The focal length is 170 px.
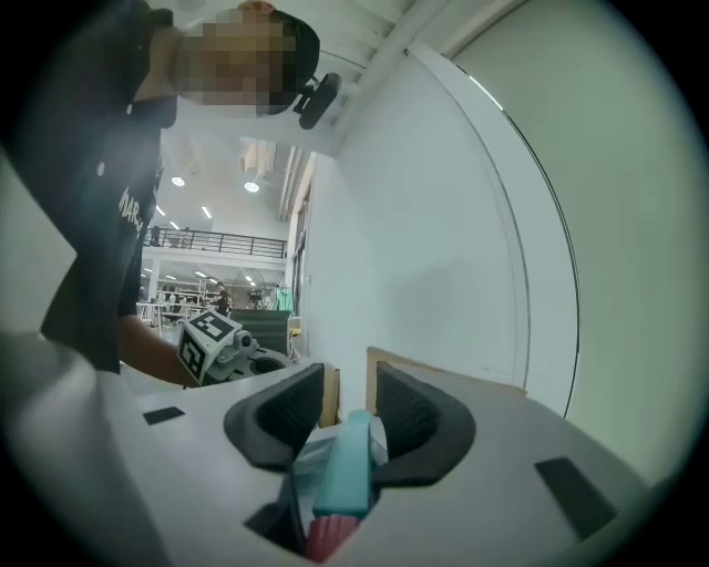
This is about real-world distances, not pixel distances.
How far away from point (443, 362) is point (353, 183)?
1.130 metres

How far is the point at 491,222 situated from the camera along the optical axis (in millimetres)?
340

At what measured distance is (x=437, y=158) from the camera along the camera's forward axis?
1.566 feet

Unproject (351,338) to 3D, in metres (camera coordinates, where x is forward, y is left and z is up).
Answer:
(0.940, 0.002, -0.342)

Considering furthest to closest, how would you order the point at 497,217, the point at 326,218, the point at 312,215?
1. the point at 312,215
2. the point at 326,218
3. the point at 497,217

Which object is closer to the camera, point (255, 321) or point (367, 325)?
point (367, 325)

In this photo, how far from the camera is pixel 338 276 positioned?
1170 mm

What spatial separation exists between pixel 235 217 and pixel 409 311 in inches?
249.87

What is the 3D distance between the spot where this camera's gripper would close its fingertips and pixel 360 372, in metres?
0.849

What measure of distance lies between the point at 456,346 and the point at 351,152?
1.408m

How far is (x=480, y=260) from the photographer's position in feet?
1.209

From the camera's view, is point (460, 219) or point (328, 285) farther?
point (328, 285)

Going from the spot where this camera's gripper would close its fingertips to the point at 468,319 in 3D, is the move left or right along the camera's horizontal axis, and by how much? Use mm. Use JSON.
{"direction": "right", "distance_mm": 317}

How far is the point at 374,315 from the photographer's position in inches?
30.21

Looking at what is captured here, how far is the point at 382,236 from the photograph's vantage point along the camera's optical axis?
0.749 meters

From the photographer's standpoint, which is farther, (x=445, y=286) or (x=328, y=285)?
(x=328, y=285)

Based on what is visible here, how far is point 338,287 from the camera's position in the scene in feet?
3.792

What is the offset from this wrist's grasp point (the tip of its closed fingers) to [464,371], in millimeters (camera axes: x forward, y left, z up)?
(261, -311, -196)

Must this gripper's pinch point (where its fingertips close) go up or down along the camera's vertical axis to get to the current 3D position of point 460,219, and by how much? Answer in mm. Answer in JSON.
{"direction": "up", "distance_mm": 227}

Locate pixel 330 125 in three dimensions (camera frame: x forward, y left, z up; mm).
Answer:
(1350, 219, 1586)

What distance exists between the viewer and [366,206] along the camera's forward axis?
897 millimetres

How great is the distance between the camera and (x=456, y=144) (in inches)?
15.73

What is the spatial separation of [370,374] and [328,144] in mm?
2006

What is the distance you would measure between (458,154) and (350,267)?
776 mm

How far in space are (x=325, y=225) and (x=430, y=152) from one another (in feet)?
3.839

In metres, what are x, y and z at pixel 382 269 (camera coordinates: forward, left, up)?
(0.739, -0.138, 0.045)

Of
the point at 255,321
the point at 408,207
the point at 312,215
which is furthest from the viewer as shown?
the point at 312,215
